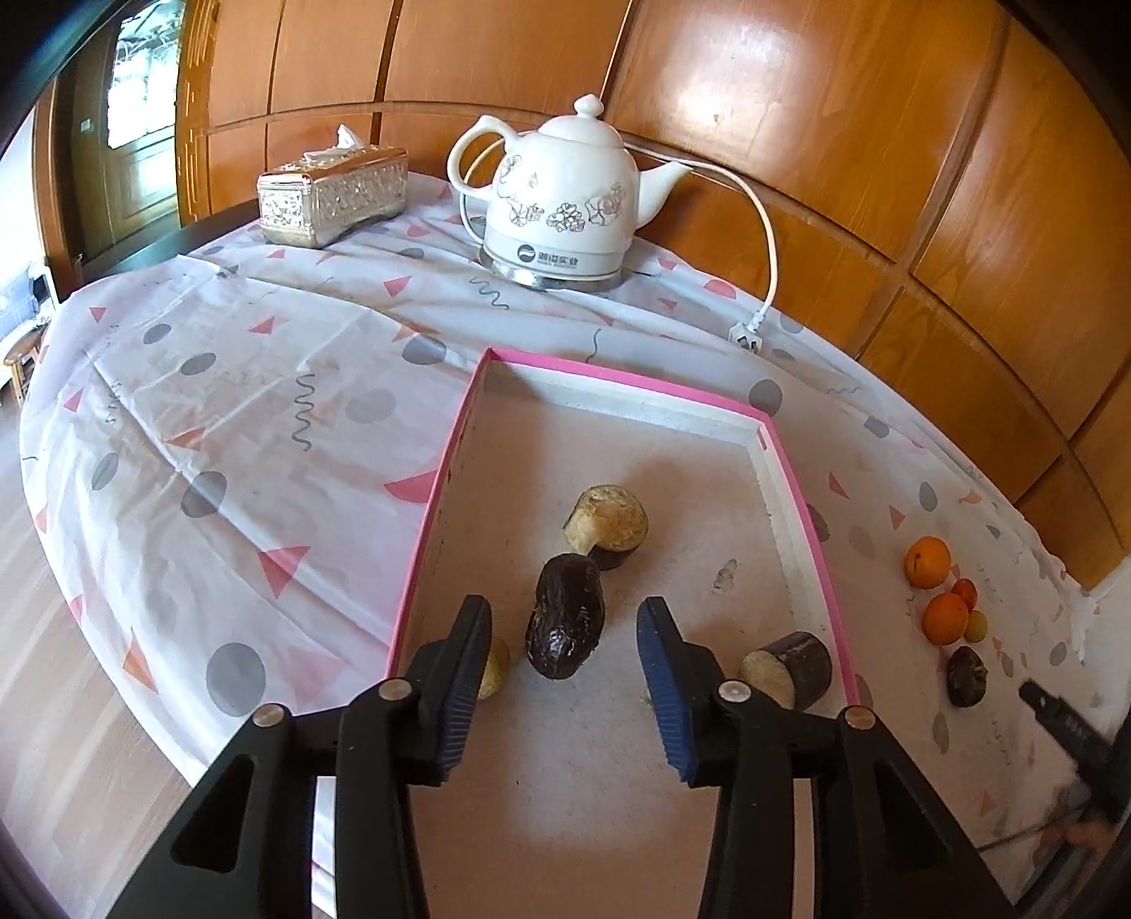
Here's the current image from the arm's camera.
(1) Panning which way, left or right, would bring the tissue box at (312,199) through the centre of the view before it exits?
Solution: Left.
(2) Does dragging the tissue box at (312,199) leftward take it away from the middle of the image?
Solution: Yes.
